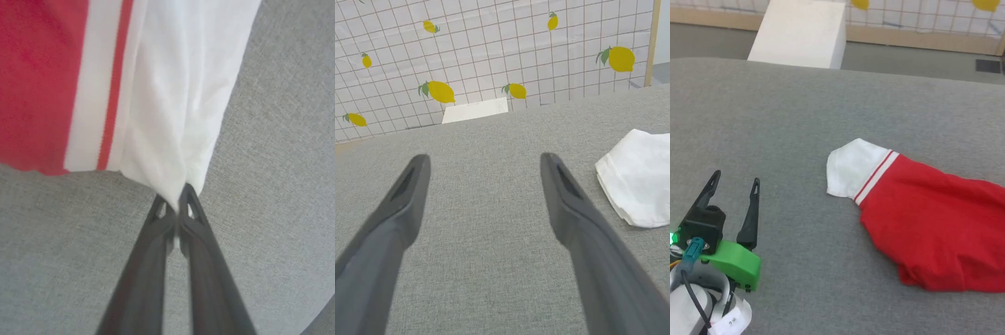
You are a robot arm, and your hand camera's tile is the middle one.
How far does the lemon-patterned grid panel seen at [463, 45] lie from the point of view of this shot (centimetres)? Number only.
82
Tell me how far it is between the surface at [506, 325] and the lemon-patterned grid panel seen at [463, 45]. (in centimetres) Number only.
80
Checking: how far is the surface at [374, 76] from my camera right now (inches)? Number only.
34
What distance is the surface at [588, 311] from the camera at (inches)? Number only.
3
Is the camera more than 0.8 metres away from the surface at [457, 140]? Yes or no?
No
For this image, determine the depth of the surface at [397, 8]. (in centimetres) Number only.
74
